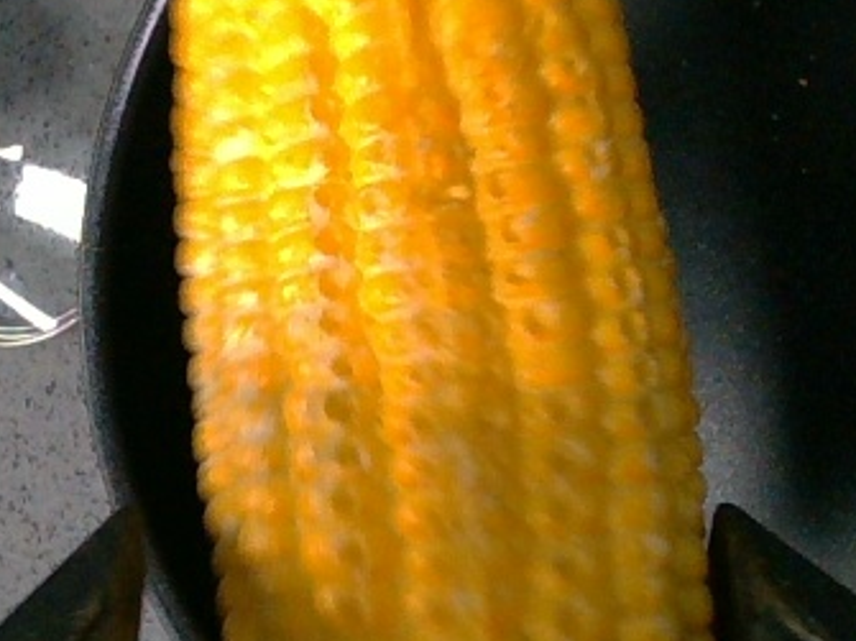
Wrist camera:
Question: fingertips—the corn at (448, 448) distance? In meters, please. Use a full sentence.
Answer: The corn at (448, 448) is located 0.02 meters from the end effector's fingertips.

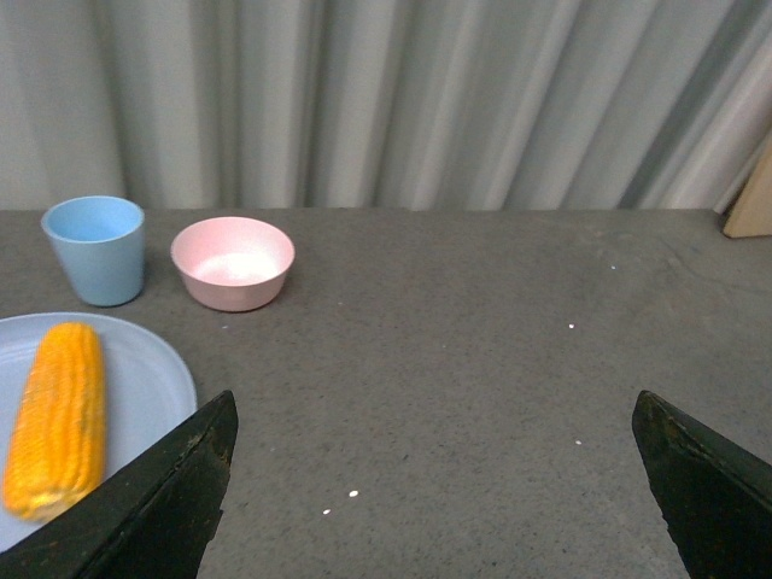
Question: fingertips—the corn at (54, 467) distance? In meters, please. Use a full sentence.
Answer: The corn at (54, 467) is located 0.28 meters from the end effector's fingertips.

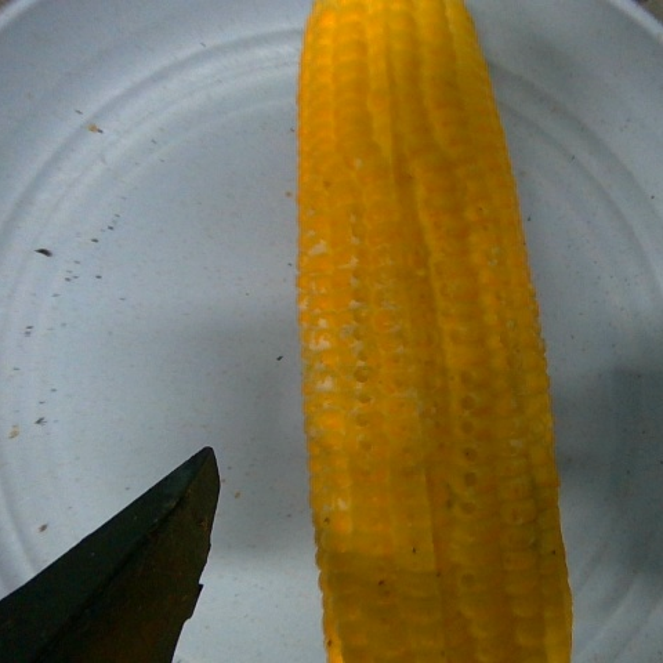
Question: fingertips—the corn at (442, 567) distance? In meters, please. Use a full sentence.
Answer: The corn at (442, 567) is located 0.02 meters from the end effector's fingertips.

